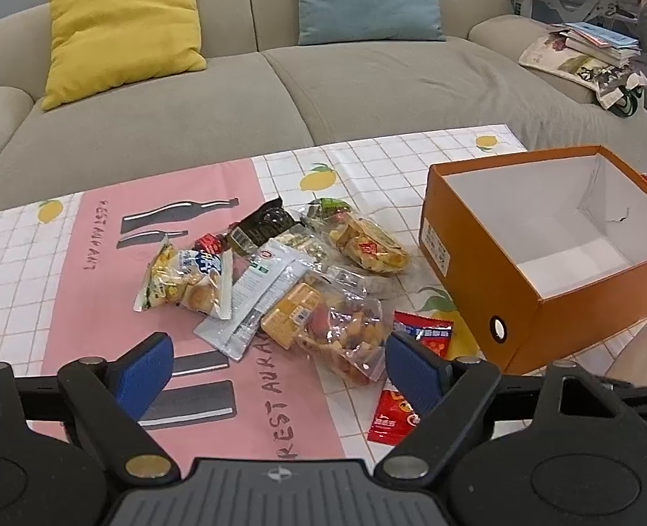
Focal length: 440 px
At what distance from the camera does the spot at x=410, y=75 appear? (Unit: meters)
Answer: approximately 0.952 m
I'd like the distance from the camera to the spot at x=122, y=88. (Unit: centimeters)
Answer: approximately 96.0 cm
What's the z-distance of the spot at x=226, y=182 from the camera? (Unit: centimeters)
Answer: approximately 66.3 cm
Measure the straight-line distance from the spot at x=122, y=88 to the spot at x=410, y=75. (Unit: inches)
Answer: approximately 28.2 in
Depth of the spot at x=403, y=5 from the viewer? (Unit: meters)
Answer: approximately 1.147 m
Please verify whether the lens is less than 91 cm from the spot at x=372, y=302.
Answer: yes
